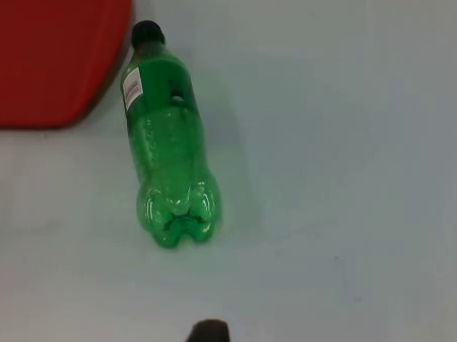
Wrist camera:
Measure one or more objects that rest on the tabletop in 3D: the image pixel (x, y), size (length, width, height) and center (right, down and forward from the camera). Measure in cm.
green plastic bottle: [178, 196]; [23.1, 6.0, 5.9]; [-5.4, -4.3, 52.8] cm

